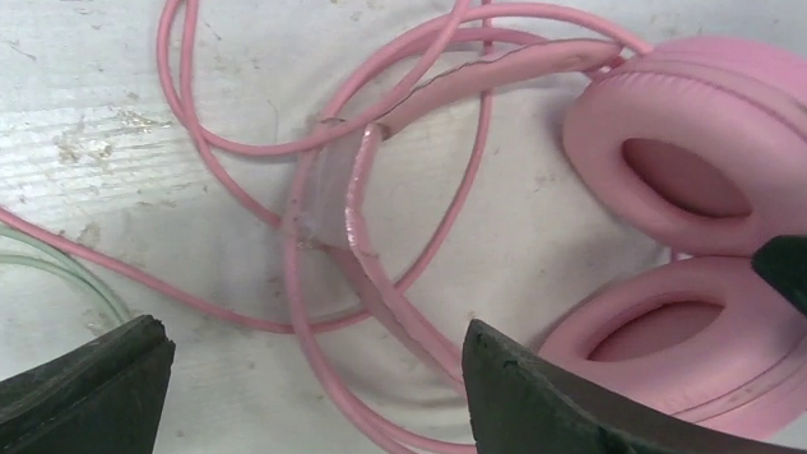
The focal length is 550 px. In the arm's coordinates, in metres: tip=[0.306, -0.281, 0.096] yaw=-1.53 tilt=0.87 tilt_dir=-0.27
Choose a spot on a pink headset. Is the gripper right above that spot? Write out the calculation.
Pink headset: at (717, 137)
Where the gripper would land: (251, 292)
Offset right in the picture ~ 0.141 m
Offset up in the picture ~ 0.057 m
Picture right, in the arm's axes = (cos(yaw), sin(yaw)) = (cos(-1.53), sin(-1.53)) = (0.041, -0.999)
Picture up, in the arm's axes = (-sin(yaw), cos(yaw)) = (0.999, 0.041)
Move = offset right * picture right + offset up * picture up = 0.141 * (0.041, -0.999) + 0.057 * (0.999, 0.041) = (0.063, -0.139) m
Goal = tip + move = (0.306, -0.281) + (0.063, -0.139) = (0.369, -0.420) m
Length of the move = sqrt(0.063**2 + (-0.139)**2) = 0.153 m
Lined up (within 0.02 m)? 0.153 >= 0.02, so no
